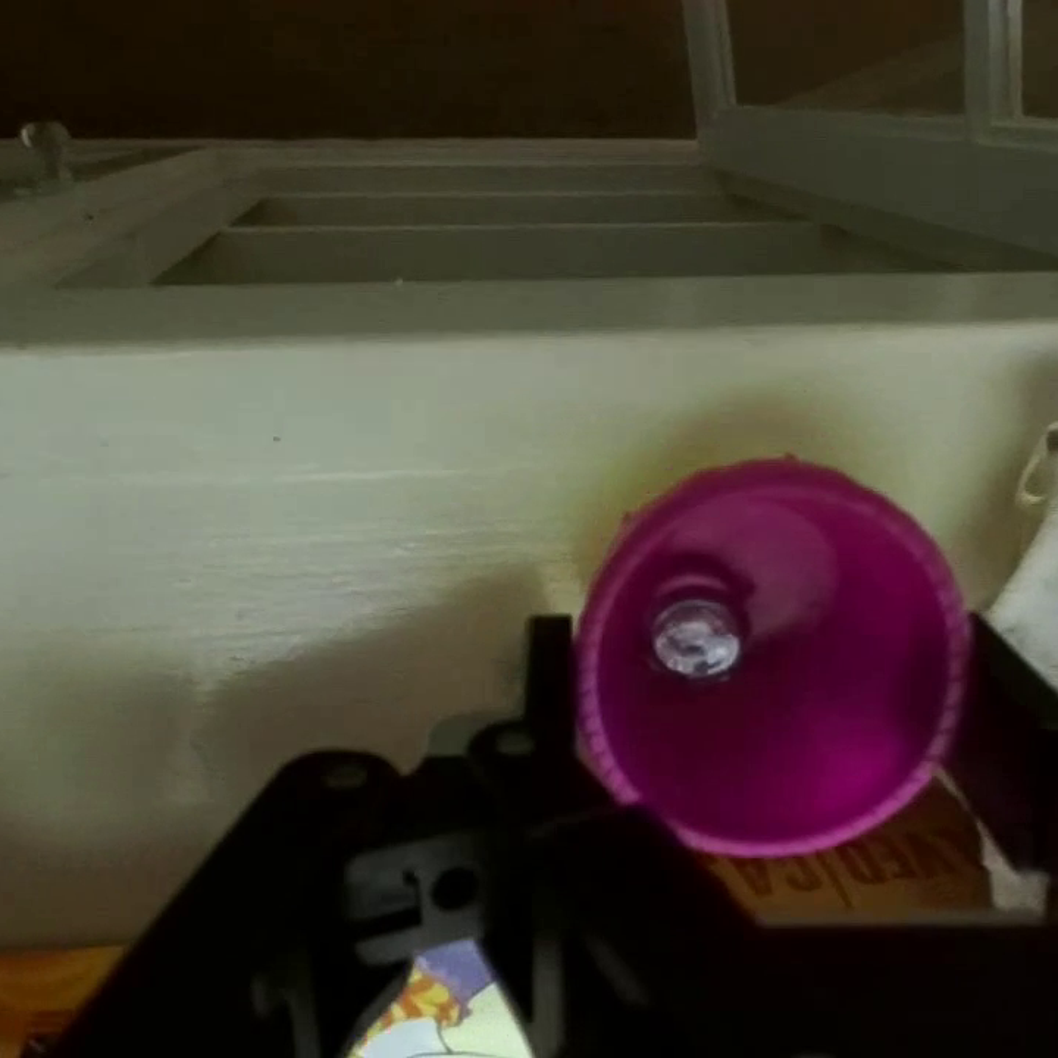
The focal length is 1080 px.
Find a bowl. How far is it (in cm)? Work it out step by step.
Position in the image: (836, 706)
Endpoints: (599, 567), (944, 759)
Size in pixels = √((944 - 599)² + (759 - 567)²) = 395 px
True size ≈ 5.7 cm
Depth = focal length · true size / size in pixels = 1080 · 5.7 / 395 = 15.6 cm
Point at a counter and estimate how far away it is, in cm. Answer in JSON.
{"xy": [55, 501], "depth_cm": 21.9}
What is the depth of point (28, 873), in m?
0.251
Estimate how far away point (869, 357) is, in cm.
22.9
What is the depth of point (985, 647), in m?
0.152
